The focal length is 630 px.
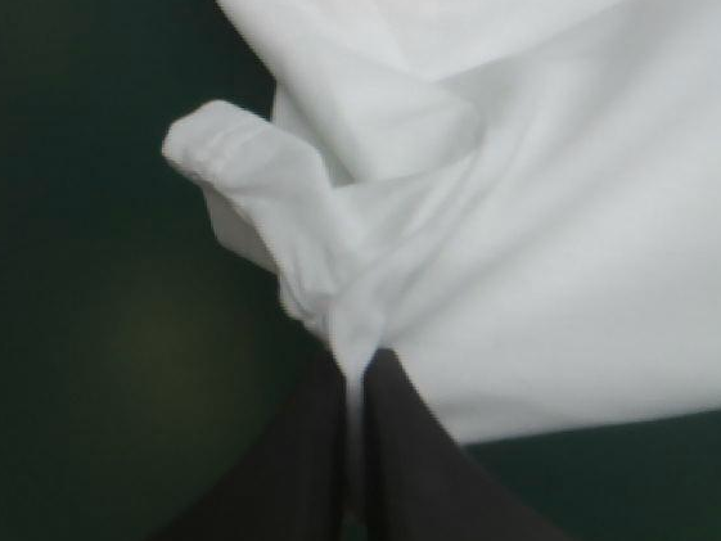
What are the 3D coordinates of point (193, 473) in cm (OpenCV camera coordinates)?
(-6.4, 7.8, 25.2)

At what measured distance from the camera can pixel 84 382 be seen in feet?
0.825

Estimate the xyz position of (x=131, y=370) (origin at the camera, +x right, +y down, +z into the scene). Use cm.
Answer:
(-8.9, 3.9, 25.0)

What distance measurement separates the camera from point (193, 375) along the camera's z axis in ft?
0.809

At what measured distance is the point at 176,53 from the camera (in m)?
0.229

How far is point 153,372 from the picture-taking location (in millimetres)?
248

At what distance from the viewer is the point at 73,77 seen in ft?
0.764

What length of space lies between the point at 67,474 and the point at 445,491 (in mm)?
227

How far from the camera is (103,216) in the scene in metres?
0.241

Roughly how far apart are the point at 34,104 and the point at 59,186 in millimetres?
32

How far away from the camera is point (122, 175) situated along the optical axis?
0.238m

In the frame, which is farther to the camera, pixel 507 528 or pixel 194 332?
pixel 194 332

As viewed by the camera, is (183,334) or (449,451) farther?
(183,334)

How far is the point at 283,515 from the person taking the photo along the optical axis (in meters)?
0.069

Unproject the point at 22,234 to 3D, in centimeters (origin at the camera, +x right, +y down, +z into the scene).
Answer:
(-13.0, -1.4, 24.4)

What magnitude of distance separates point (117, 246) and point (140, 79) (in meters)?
0.064

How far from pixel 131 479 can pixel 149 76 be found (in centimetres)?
15.5

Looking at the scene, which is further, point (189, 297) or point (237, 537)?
point (189, 297)

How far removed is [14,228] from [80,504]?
11.1 centimetres

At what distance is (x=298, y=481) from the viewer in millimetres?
76

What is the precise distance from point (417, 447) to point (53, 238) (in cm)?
20.6
